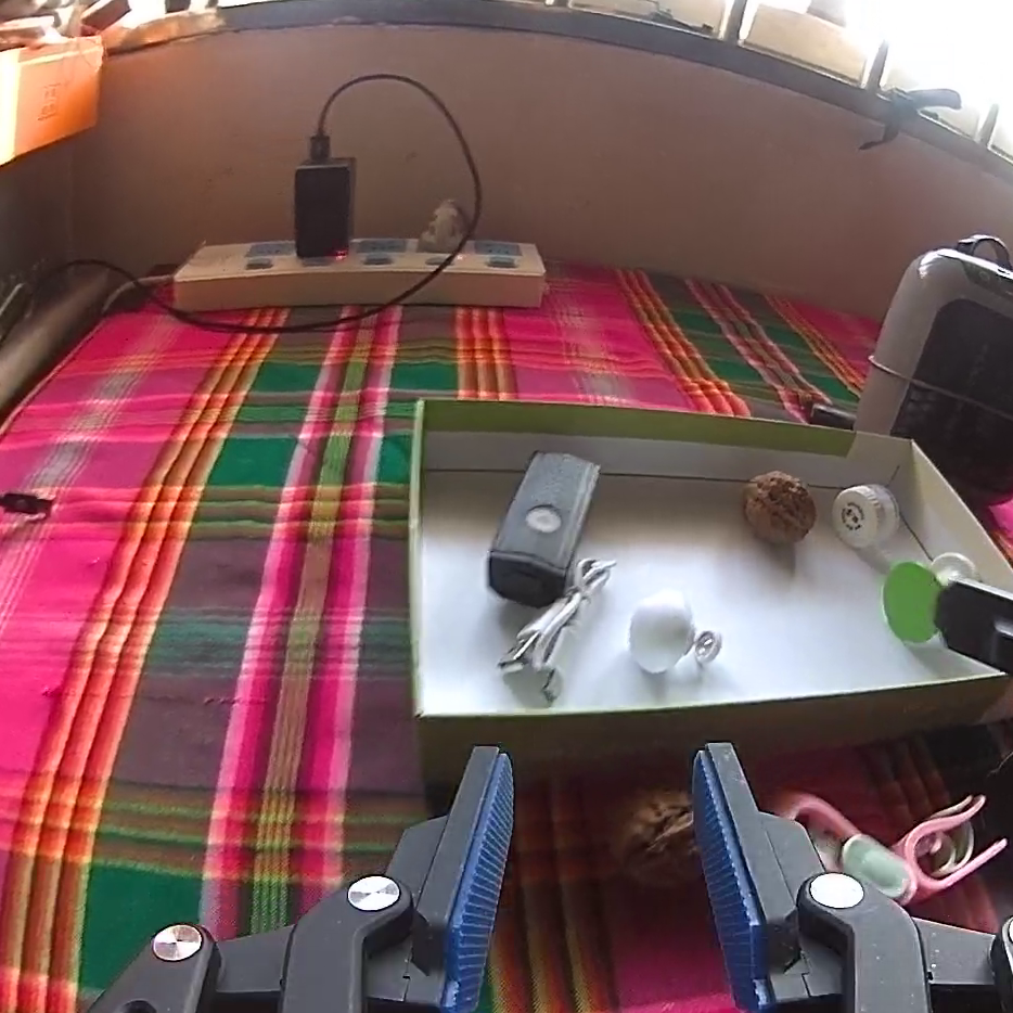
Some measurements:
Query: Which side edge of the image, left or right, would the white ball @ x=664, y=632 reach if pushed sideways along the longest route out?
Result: left
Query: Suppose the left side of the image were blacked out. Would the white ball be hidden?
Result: no
